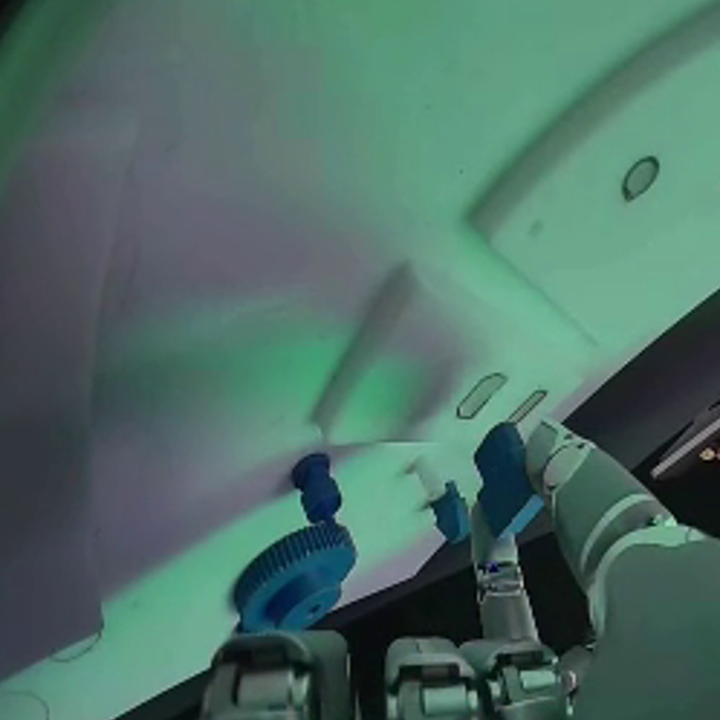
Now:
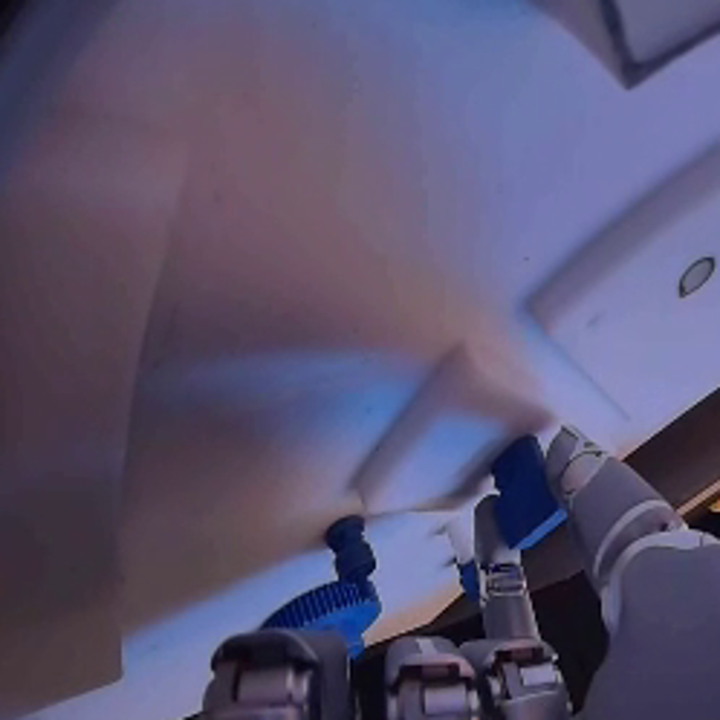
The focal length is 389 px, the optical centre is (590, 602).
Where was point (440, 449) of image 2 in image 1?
[396, 373]
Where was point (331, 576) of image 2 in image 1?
[301, 520]
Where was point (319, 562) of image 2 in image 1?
[288, 504]
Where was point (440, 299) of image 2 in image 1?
[380, 220]
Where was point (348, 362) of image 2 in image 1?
[296, 290]
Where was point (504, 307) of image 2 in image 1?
[444, 224]
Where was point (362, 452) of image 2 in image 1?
[320, 384]
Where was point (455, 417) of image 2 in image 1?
[406, 338]
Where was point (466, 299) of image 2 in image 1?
[405, 218]
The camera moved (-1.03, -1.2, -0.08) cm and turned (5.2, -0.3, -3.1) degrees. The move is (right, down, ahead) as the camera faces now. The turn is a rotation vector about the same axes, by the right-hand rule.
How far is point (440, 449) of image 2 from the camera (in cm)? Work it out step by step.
In image 1: (396, 373)
Lens distortion: too large to triangulate
Depth by eye ≈ 10.2 cm
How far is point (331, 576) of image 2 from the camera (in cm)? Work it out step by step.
In image 1: (301, 520)
Lens distortion: too large to triangulate
Depth by eye ≈ 13.5 cm
